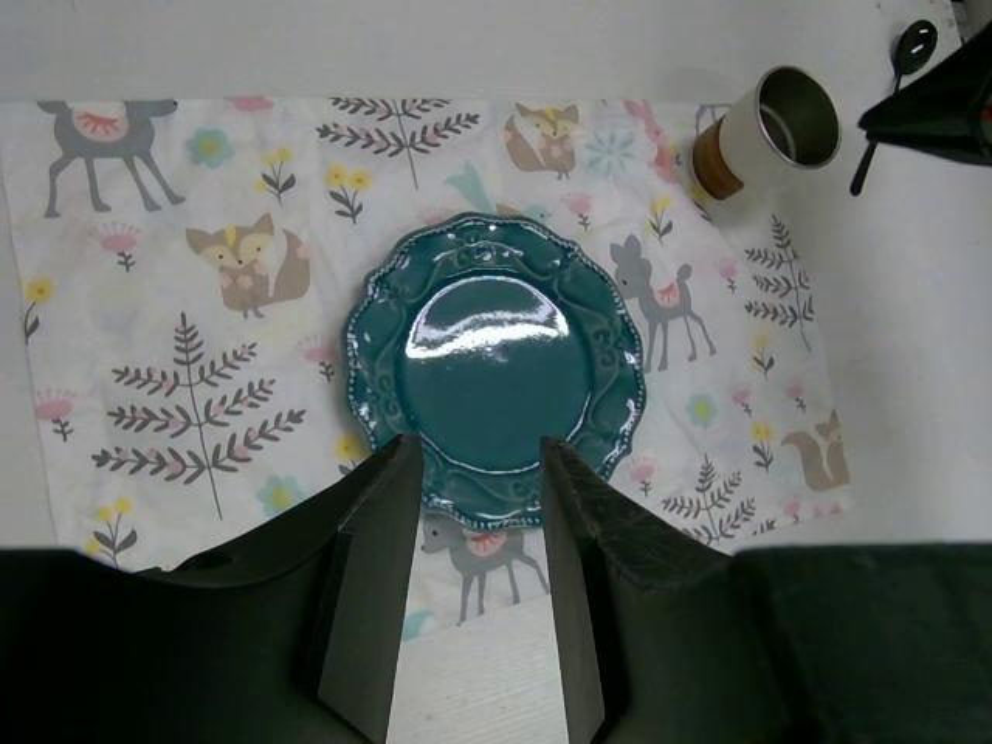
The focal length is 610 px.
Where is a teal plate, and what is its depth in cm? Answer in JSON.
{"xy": [493, 341], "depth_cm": 40.5}
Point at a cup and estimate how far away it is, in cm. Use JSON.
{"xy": [780, 123], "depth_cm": 46.3}
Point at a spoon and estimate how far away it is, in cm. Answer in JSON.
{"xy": [918, 42], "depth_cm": 58.5}
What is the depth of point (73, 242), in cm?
33.6
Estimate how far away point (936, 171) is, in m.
0.59
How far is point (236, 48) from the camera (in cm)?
38.1
